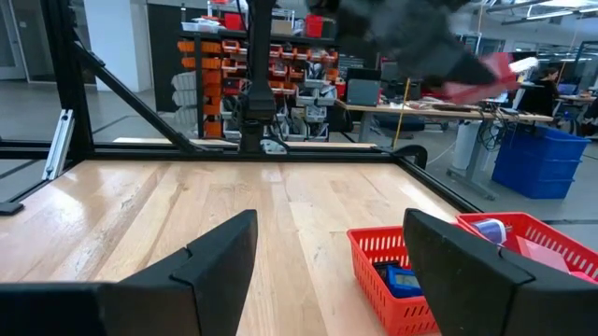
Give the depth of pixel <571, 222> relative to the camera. approximately 2.367m
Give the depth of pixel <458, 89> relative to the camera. approximately 0.281m
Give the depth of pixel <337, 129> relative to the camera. approximately 3.378m
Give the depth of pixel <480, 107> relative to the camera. approximately 2.488m
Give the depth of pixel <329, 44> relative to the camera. approximately 2.203m
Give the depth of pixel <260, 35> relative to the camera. approximately 0.607m
